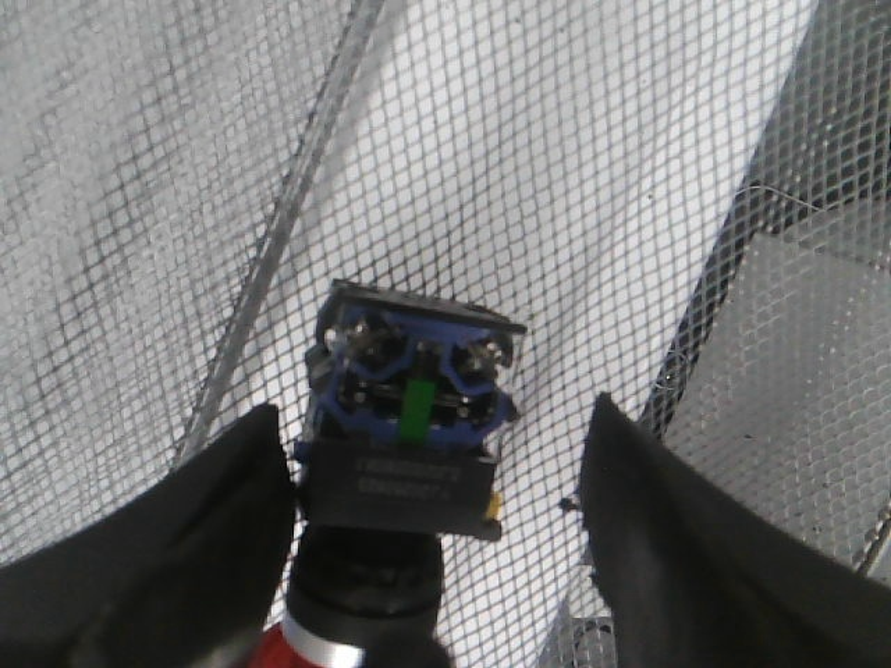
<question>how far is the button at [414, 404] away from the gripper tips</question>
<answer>approx 0.017m</answer>
